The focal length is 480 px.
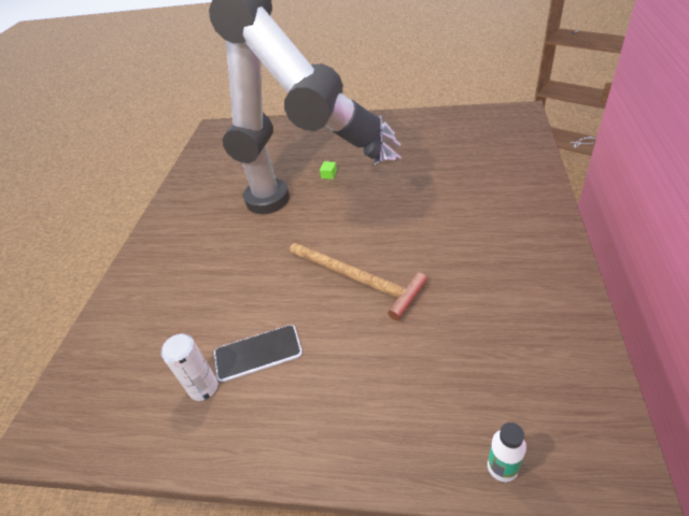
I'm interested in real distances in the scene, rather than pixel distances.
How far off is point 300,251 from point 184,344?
1.178 feet

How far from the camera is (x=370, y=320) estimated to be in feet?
3.009

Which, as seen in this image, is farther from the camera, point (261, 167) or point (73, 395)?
point (261, 167)

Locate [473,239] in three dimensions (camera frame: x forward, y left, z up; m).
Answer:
(1.038, -0.279, 0.041)

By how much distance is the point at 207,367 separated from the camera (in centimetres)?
81.3

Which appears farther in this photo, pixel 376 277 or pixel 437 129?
pixel 437 129

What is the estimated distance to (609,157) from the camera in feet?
4.513

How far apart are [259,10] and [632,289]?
1.099m

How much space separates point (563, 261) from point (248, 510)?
110.7cm

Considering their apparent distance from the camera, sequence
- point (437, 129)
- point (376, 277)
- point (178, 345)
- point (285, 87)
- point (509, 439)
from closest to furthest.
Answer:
point (509, 439) < point (178, 345) < point (285, 87) < point (376, 277) < point (437, 129)

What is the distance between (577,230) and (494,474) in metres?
0.571

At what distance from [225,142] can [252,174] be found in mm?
102

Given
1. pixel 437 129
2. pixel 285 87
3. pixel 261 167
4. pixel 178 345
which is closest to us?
pixel 178 345

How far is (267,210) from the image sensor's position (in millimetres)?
1177

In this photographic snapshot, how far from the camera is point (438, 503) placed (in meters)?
0.676

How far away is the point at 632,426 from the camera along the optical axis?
0.718 m

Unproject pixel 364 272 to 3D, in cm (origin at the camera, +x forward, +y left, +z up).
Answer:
(97.4, -4.1, -3.0)

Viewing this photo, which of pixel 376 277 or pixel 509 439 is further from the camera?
pixel 376 277

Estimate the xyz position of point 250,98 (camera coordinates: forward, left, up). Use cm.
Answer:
(99.0, 19.5, 33.1)

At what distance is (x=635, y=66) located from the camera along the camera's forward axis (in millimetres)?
1204

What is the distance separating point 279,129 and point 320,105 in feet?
2.197

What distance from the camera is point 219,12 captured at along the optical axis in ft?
2.799

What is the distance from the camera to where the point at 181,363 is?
0.755m
